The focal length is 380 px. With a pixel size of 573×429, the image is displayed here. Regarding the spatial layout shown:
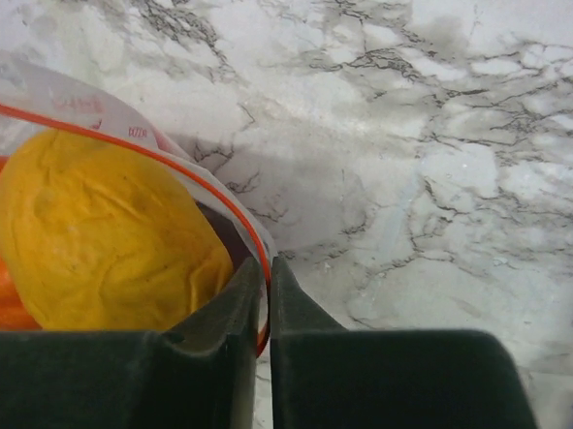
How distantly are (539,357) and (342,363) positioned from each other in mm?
242

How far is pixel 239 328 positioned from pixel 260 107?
19.9cm

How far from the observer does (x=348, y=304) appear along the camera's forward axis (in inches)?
9.81

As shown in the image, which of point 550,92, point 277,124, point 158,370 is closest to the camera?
point 158,370

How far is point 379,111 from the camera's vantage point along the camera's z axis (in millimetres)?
232

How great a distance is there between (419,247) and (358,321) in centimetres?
6.2

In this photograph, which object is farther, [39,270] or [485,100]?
[485,100]

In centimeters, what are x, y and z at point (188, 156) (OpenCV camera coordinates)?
(-7.0, -4.2, 27.3)

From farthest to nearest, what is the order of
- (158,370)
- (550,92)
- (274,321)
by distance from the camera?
(550,92)
(274,321)
(158,370)

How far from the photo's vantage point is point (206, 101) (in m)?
0.27

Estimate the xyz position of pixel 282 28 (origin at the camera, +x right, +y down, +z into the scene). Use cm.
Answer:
(-0.3, -12.1, 24.6)

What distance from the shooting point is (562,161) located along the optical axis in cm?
20.4

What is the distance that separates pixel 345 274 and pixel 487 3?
17.6 cm

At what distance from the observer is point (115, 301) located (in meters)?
0.11

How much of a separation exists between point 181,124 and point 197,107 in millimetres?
18

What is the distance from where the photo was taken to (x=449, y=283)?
0.23 meters

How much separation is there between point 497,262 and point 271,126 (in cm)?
16.2

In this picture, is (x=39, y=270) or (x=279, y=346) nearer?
(x=279, y=346)

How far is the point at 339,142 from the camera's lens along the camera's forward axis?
0.791 ft

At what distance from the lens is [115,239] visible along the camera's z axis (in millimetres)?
110

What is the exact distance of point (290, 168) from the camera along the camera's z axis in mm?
253

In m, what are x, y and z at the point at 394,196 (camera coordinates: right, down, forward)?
(0.066, -0.011, 0.234)
